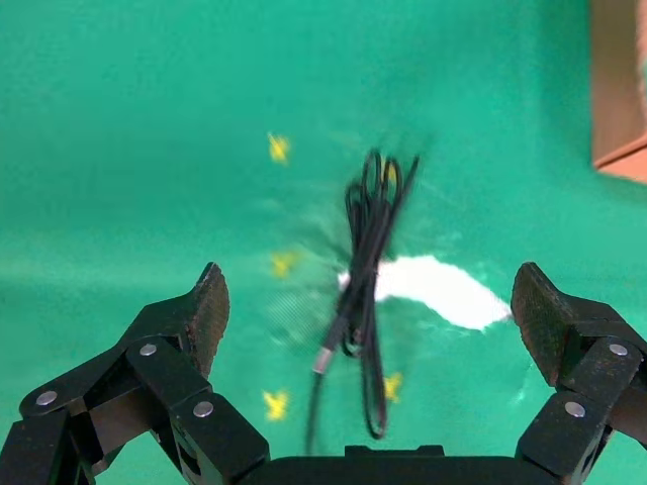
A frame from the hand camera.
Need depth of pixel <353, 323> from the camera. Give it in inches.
Pixel <353, 323> sits about 9.8 in away.
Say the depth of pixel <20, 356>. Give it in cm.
21.5 cm or so.
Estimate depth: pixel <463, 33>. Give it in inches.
Estimated at 11.5 in.
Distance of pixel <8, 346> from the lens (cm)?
It's roughly 21.5 cm from the lens.
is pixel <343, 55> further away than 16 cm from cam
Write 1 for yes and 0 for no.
1
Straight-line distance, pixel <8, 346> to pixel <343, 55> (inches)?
My estimate is 9.4 in.
